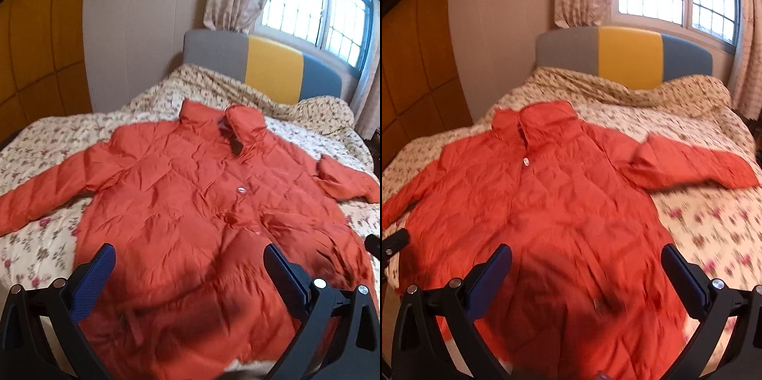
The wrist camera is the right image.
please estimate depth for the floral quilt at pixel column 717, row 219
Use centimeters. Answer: 25.7 centimeters
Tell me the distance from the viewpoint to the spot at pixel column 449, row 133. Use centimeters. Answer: 56.5 centimeters
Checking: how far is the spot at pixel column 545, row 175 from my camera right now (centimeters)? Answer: 31.6 centimeters
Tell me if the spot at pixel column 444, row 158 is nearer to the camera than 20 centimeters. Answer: No
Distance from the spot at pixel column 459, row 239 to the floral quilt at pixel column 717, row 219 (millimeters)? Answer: 454 millimeters
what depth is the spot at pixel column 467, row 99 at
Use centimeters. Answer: 144.4 centimeters
